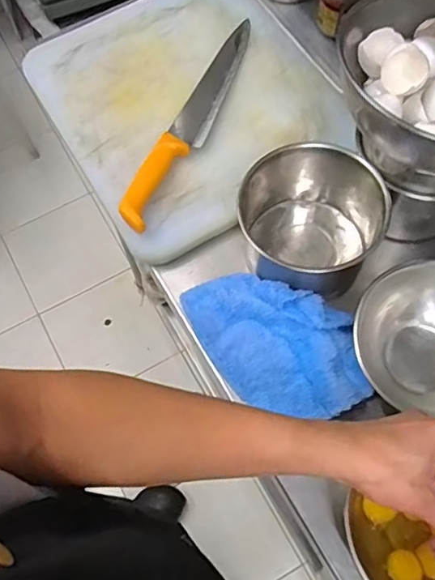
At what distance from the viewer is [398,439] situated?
1.344 ft

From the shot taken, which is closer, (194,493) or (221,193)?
(221,193)

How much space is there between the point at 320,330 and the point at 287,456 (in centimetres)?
22.4

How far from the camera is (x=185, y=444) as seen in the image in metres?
0.375

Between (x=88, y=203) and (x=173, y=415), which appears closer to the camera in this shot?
(x=173, y=415)

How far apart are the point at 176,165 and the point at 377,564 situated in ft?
1.589

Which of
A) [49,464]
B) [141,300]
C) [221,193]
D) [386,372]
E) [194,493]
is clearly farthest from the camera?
[141,300]

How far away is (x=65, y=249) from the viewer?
5.315 feet

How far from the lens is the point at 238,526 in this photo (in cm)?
128.9

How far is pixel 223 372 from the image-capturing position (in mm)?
604

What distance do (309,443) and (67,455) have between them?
6.60 inches

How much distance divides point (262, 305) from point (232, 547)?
0.881 m

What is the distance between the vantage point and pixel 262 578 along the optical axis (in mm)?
1261

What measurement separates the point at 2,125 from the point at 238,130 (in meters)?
1.340

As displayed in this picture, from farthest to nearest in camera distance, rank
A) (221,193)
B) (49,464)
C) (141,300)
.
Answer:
1. (141,300)
2. (221,193)
3. (49,464)

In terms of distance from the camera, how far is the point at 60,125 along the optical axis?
0.730 meters

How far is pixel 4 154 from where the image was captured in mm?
1790

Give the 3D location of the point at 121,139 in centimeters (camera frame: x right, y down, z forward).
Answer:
(-12.5, -19.4, 72.0)

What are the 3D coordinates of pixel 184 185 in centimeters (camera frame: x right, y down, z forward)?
(-4.1, -12.9, 68.7)

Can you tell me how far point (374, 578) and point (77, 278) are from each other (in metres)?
1.232

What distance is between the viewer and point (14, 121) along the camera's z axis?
5.904ft

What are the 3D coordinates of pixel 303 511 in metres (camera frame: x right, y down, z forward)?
(0.087, 0.225, 0.566)

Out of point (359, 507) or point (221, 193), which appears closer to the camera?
point (359, 507)
